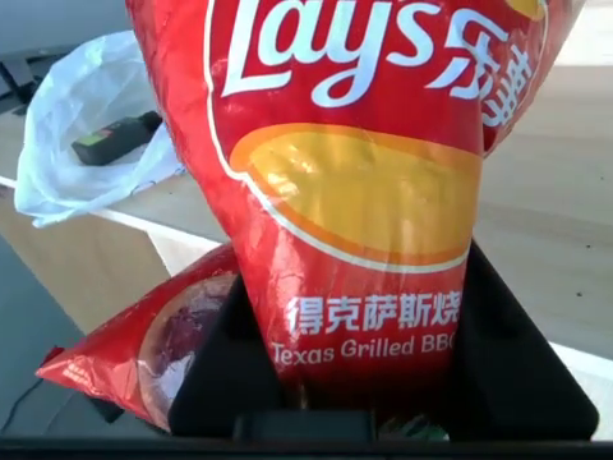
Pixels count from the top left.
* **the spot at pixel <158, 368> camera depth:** 94 mm
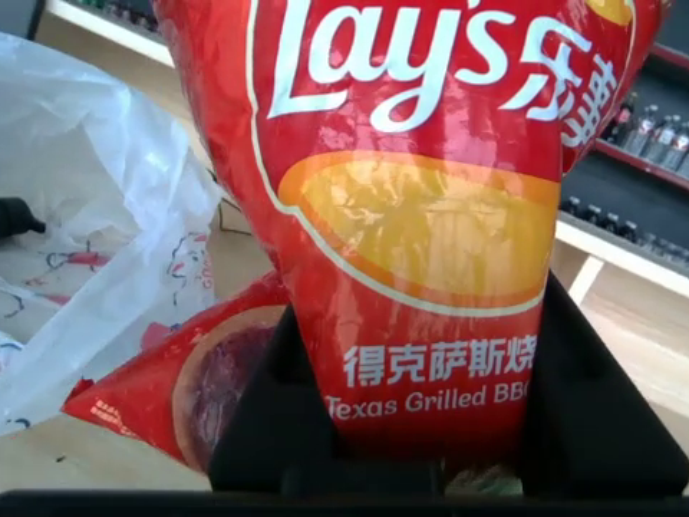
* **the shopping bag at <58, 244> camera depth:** 437 mm
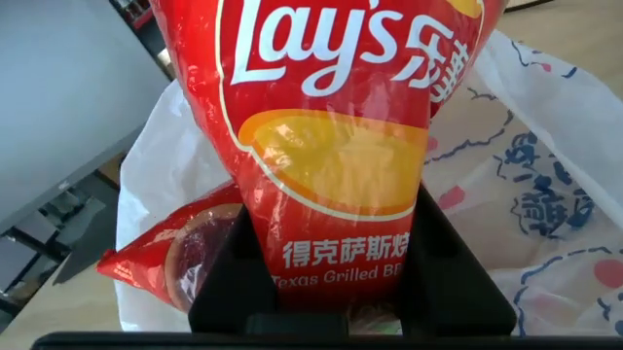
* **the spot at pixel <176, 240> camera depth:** 100 mm
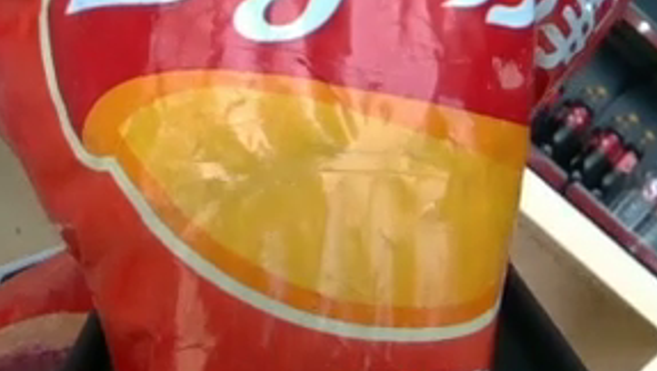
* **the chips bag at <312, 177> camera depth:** 68 mm
